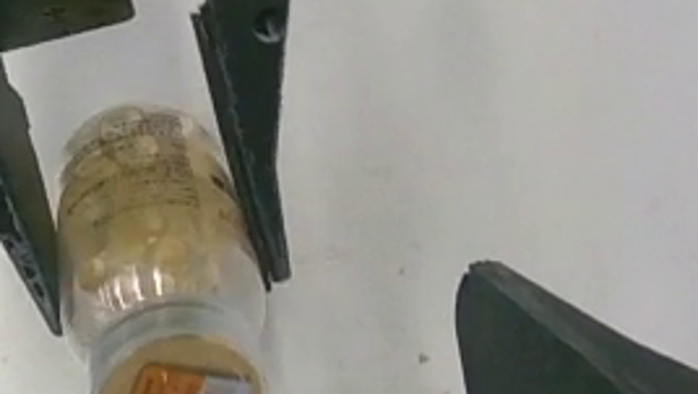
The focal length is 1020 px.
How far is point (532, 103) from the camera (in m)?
0.432
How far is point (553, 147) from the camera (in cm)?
42.4
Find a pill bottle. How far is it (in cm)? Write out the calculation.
Location: (162, 280)
Opposite edges: (64, 292), (262, 278)
Size in pixels = √((262 - 64)² + (292 - 278)²) = 198 px
True size ≈ 4.7 cm
Depth = focal length × true size / size in pixels = 1020 × 4.7 / 198 = 24.2 cm
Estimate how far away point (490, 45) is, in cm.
44.2
